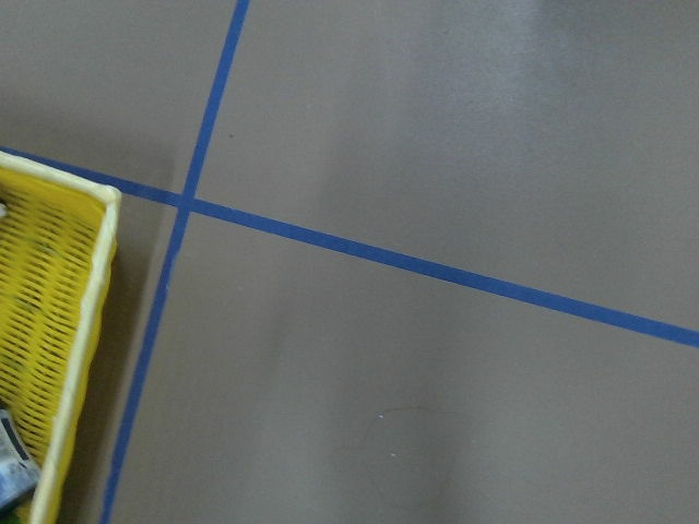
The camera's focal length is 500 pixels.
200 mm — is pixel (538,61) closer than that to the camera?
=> no
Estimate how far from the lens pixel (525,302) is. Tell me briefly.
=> It's 330 mm away.
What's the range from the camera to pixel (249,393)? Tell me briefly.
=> It's about 357 mm away.
